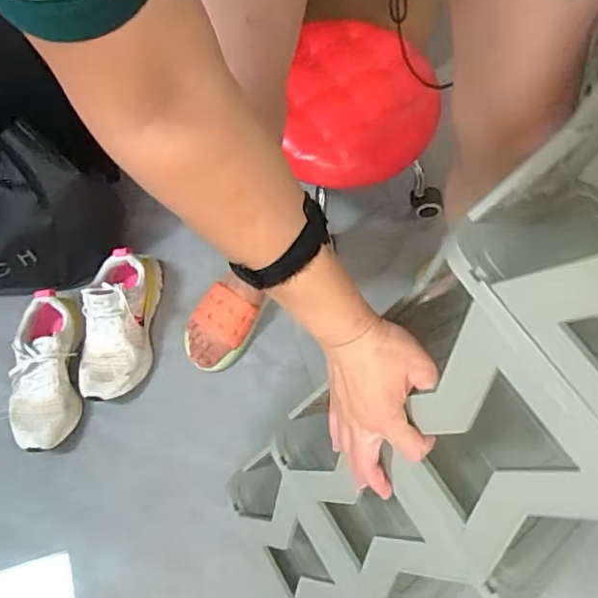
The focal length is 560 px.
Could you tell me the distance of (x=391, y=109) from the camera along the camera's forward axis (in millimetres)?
897

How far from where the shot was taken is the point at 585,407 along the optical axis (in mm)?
337

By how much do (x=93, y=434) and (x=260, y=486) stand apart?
31.4 centimetres

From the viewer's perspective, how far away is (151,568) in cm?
82.7

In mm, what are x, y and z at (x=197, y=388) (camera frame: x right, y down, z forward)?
(-169, 150, 944)

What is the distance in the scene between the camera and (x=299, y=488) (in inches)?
23.68

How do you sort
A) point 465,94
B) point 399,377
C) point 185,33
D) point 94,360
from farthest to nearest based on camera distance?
point 94,360 → point 465,94 → point 399,377 → point 185,33

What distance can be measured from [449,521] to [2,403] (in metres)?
0.935

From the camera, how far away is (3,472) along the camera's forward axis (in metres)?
1.013

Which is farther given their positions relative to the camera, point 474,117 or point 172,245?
point 172,245

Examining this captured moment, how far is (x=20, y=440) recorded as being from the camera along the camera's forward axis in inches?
33.15

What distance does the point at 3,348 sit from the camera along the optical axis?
3.682 ft

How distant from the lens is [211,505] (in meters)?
0.872

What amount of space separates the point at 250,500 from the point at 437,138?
2.109 ft

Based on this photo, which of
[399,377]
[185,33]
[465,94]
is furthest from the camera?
[465,94]

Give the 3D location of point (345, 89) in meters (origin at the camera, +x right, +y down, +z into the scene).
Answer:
(0.075, -0.332, 0.897)

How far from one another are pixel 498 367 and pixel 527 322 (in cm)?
4.0

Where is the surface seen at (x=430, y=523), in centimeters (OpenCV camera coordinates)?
(10.7, 18.4, 45.5)

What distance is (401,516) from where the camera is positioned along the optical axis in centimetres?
61.8

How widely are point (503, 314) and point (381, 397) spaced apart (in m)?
0.116

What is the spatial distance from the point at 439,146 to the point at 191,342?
0.527 metres

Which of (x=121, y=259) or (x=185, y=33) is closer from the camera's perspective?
(x=185, y=33)

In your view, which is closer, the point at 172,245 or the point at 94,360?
the point at 94,360
